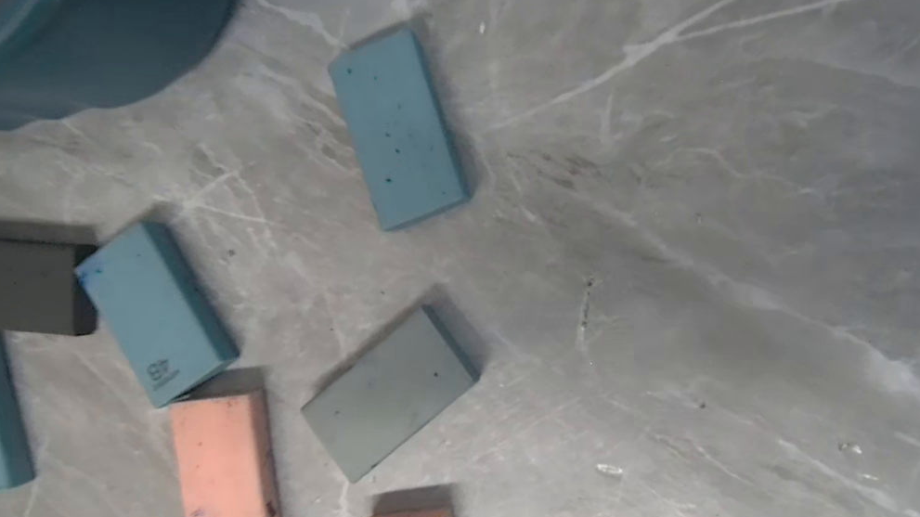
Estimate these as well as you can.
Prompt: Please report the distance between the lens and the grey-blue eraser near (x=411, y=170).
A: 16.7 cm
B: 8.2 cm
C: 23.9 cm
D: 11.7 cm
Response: A

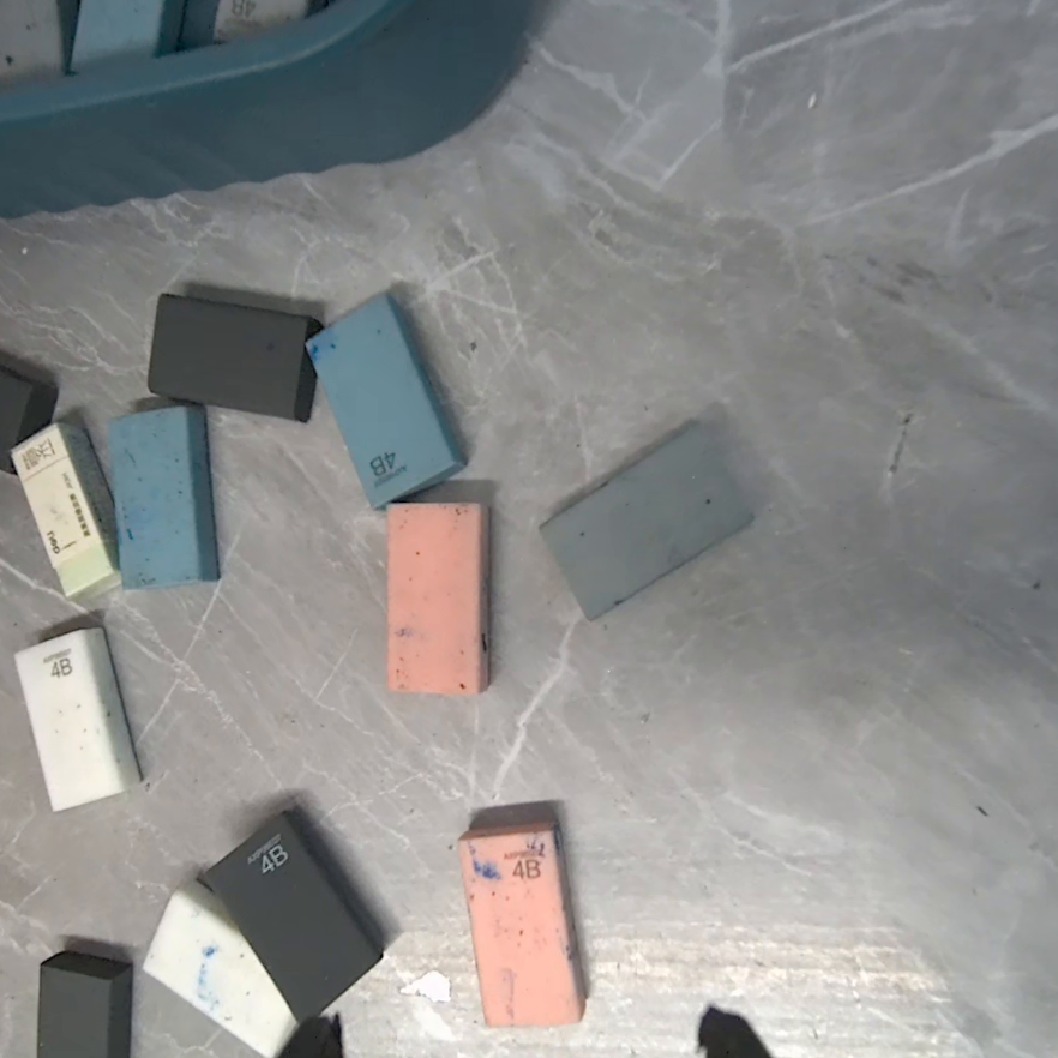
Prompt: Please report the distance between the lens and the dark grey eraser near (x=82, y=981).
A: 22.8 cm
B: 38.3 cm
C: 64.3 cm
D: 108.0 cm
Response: A

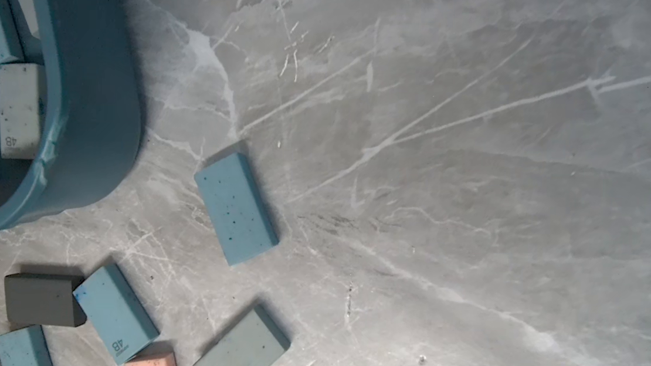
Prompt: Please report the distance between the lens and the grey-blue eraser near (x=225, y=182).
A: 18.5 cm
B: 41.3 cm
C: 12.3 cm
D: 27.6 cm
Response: A

